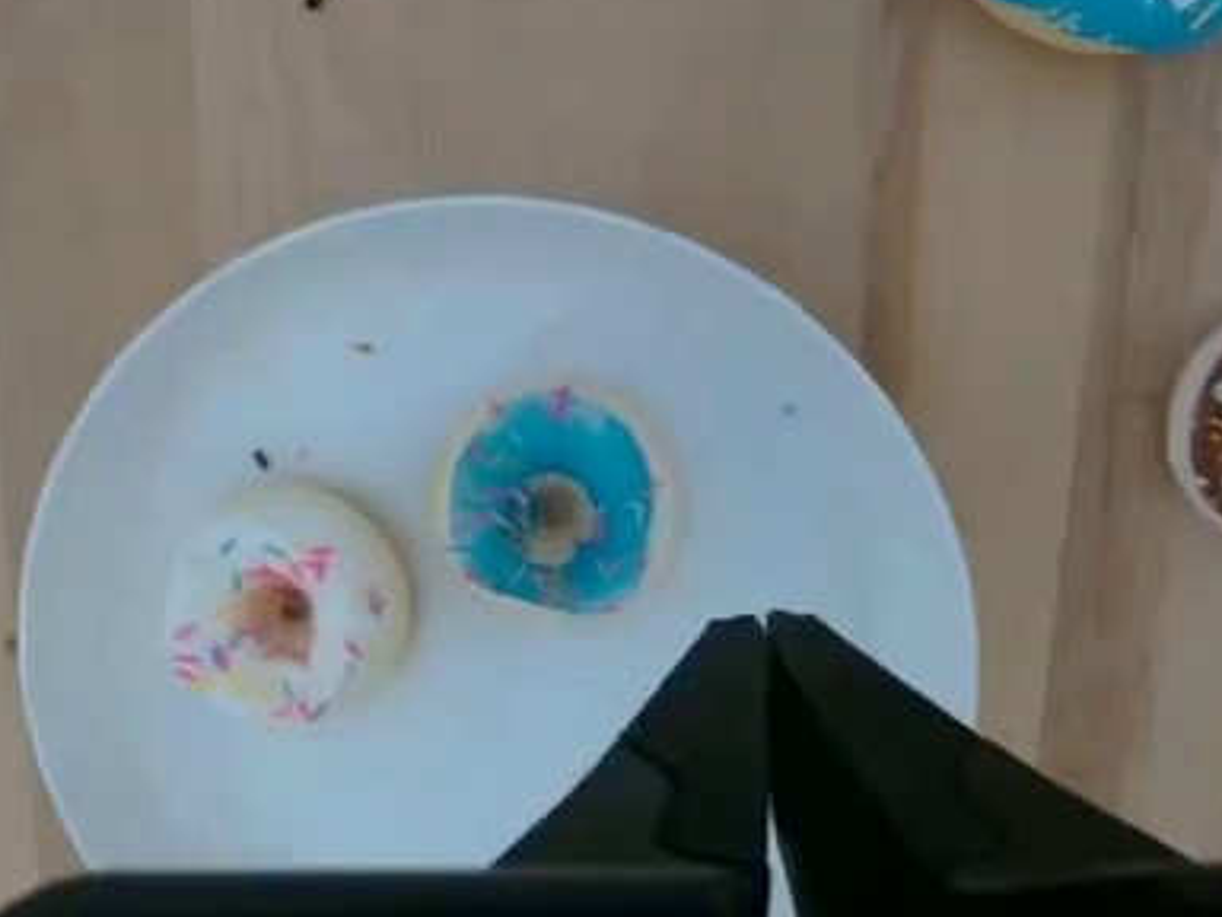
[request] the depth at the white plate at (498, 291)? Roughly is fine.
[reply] 21 centimetres
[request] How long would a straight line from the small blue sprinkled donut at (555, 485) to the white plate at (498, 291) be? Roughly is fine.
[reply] 4 centimetres
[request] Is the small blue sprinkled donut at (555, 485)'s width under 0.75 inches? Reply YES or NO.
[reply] NO
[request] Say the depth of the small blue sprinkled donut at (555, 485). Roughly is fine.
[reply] 21 centimetres
